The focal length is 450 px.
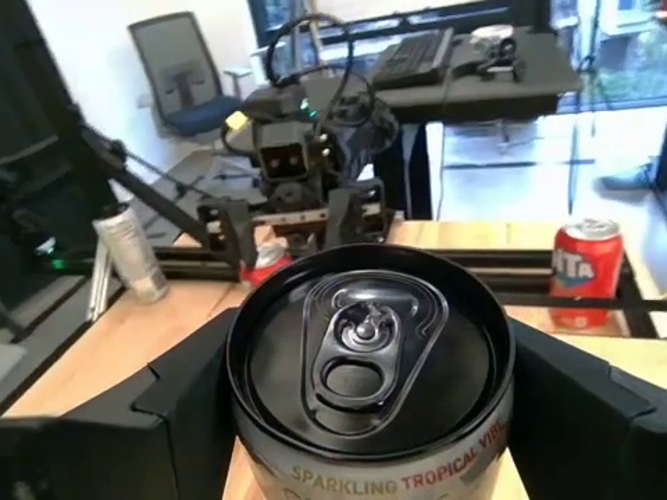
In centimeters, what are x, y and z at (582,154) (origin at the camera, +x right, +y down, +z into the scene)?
(152.5, -58.3, 274.0)

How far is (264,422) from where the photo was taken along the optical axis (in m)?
0.079

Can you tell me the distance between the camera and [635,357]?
0.961ft

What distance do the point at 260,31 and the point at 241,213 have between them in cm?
377.4

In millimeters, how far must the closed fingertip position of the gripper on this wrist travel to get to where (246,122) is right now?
372

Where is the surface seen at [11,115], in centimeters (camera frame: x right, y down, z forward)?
(-155.5, -64.8, 213.8)

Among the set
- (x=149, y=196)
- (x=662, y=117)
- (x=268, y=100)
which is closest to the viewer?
(x=268, y=100)

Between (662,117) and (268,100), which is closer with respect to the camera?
(268,100)

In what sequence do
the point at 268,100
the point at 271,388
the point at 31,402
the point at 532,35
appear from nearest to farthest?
1. the point at 271,388
2. the point at 268,100
3. the point at 31,402
4. the point at 532,35

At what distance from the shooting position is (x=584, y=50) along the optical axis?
3139 mm

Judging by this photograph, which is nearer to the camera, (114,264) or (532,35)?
(114,264)

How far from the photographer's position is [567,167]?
2672mm

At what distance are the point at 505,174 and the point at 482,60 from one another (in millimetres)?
1924

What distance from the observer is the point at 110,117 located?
108.19 inches

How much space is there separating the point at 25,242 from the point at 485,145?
2915 mm

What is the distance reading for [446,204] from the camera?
2.553 meters

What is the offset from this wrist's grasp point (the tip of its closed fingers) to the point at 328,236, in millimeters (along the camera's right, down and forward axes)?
(-14, -30, 286)

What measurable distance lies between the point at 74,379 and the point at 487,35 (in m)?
1.195

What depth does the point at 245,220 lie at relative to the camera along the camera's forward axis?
0.422 metres

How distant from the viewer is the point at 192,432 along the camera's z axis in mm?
69

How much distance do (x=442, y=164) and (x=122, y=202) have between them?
2.566m

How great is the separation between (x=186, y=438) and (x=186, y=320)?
2.050ft

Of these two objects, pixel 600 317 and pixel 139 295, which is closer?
pixel 600 317

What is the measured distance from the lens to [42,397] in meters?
0.571

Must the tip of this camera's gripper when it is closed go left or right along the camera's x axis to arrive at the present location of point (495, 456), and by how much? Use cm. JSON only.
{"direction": "right", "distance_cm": 2.0}

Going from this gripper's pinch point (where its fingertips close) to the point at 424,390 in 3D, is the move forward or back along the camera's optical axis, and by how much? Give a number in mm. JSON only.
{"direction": "back", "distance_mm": 27}

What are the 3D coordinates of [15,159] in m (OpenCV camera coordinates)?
(-0.575, -0.165, 0.801)
